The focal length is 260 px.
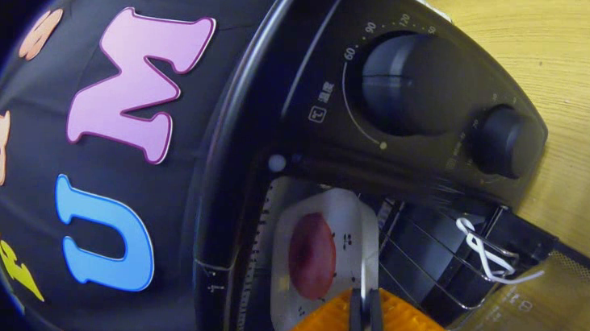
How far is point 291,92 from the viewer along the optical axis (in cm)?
7.0

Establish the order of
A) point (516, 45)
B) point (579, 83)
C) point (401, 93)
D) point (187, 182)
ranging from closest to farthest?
1. point (401, 93)
2. point (579, 83)
3. point (516, 45)
4. point (187, 182)

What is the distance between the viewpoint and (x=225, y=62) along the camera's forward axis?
0.537 meters

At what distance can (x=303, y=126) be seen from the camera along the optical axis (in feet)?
0.241

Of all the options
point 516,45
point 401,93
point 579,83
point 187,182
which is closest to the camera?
point 401,93

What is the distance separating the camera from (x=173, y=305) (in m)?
0.578

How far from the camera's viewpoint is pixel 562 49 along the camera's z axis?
0.110 meters

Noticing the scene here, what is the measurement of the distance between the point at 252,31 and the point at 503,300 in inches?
26.51

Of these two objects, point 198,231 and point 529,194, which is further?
point 529,194

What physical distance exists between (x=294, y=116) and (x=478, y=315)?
8.06 inches

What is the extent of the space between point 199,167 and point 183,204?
102mm

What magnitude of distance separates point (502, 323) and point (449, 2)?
0.450 meters

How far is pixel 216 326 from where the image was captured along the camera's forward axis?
9.3 cm

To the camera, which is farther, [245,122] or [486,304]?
[486,304]

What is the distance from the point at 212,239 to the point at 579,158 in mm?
211

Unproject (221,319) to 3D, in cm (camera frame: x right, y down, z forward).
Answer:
(-3.7, 7.2, 9.2)

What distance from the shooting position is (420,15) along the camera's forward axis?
0.070 meters

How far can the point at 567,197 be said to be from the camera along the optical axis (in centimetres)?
10.0

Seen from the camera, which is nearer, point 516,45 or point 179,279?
point 516,45

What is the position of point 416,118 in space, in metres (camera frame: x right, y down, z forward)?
(0.034, -0.016, 0.070)

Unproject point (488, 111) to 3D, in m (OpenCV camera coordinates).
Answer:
(0.078, -0.028, 0.087)

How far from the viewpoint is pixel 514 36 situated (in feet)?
0.530

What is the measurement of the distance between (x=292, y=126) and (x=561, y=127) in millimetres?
189
